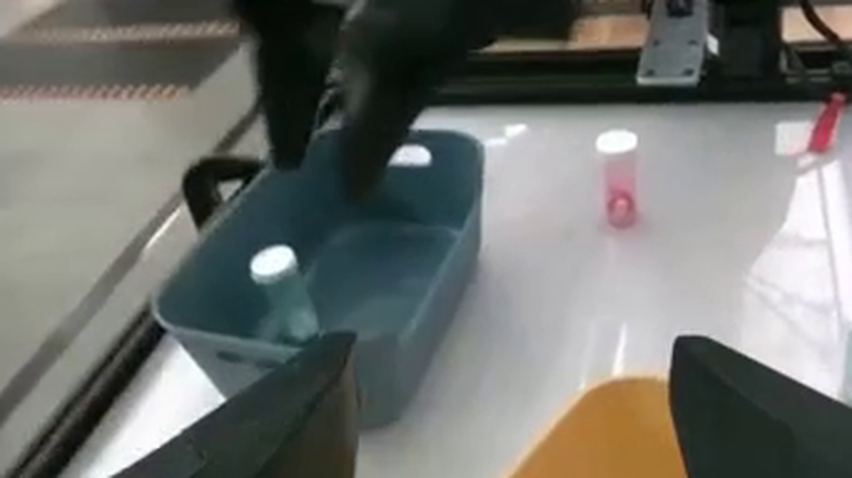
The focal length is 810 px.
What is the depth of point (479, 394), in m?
0.46
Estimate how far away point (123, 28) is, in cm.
360.7
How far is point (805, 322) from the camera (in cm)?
45.5
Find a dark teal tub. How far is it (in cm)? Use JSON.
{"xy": [389, 280], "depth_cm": 54.3}
